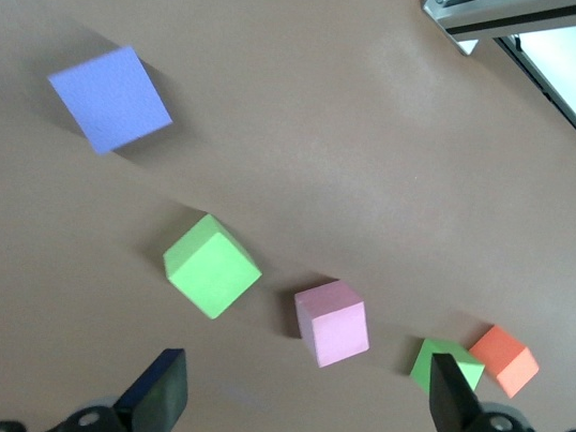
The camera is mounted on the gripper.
### Looking at this photo, what's the depth of the green block near 209,267?
A. 36.3cm
B. 62.9cm
C. 12.1cm
D. 21.0cm
A

### Would the purple block near 330,310 remain out ahead of the end effector after it moves 20cm forward?
A. Yes
B. No
A

### Give me the side offset to the green block near 209,267, measured from the fingertips.
A. left 10.0cm
B. right 10.0cm
A

